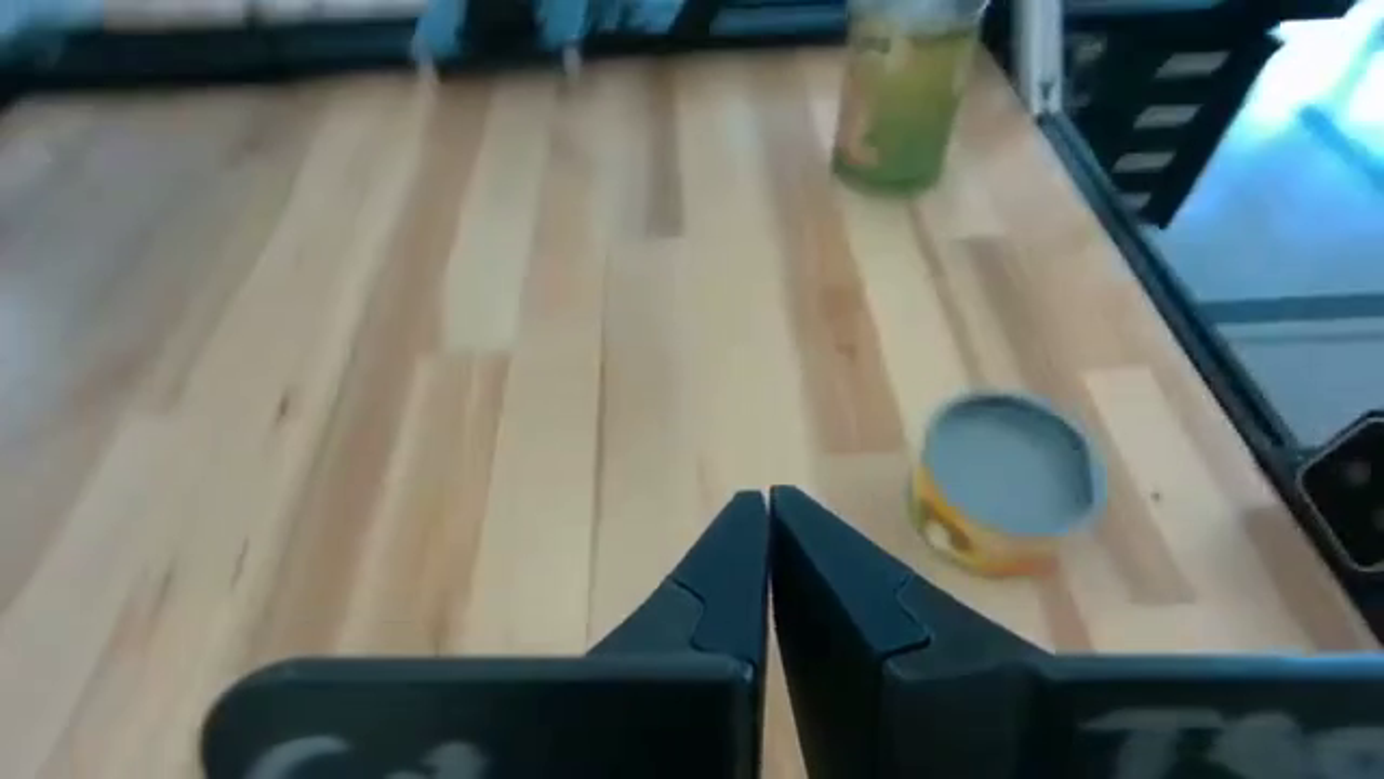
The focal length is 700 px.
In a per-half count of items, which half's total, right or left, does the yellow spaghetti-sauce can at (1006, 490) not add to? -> Left.
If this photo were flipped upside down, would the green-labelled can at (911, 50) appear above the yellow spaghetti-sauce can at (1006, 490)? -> No.
